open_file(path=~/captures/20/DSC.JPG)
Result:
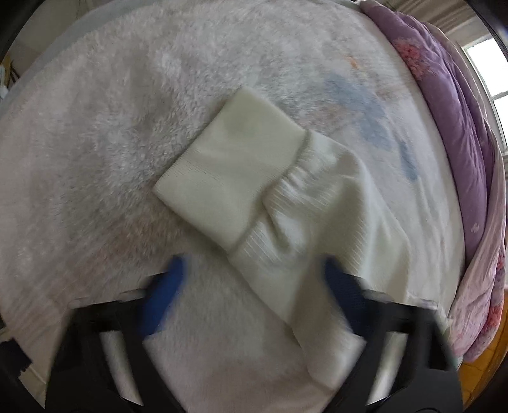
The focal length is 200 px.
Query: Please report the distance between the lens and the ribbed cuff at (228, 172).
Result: Approximately 12.3cm.
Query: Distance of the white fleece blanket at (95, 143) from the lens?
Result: Estimated at 10.3cm.
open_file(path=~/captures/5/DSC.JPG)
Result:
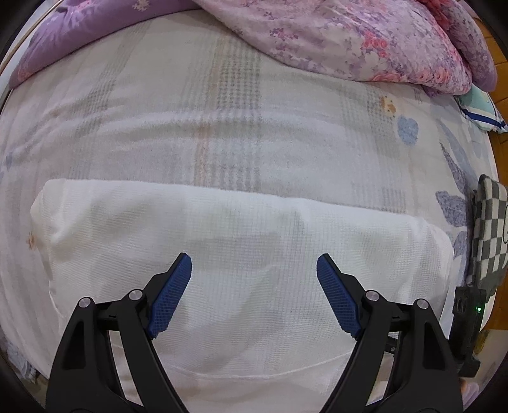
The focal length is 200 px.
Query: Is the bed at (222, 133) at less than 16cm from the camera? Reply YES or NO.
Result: NO
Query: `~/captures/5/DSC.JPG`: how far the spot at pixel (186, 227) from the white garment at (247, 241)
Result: roughly 6.1cm
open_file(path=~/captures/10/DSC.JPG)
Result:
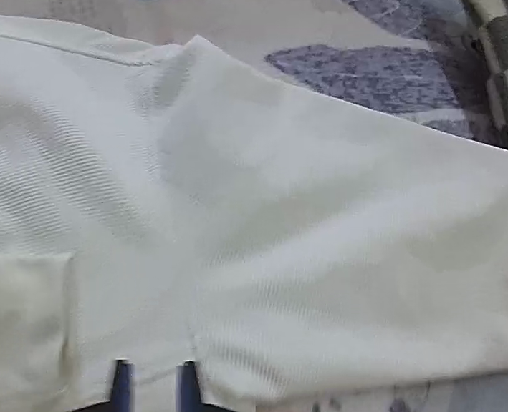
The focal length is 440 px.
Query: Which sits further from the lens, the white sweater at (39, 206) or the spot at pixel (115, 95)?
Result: The spot at pixel (115, 95) is deeper.
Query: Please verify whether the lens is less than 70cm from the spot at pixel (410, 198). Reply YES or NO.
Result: YES
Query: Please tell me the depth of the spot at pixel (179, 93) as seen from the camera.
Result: Around 32.5cm.
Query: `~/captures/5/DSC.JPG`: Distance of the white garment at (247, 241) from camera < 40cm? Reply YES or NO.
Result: YES
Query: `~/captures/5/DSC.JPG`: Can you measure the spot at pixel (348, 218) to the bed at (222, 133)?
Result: I get 16.7cm.
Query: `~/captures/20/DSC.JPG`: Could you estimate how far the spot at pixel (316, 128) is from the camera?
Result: Somewhere near 15.2cm.
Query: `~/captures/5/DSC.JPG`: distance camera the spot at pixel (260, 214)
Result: Depth: 18.5cm.
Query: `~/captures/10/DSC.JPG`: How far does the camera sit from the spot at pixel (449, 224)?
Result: That's 35.9cm.
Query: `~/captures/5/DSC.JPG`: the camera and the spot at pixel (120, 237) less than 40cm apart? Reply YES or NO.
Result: YES
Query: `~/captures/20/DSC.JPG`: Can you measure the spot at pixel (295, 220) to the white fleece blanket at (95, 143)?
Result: That's roughly 15.6cm.
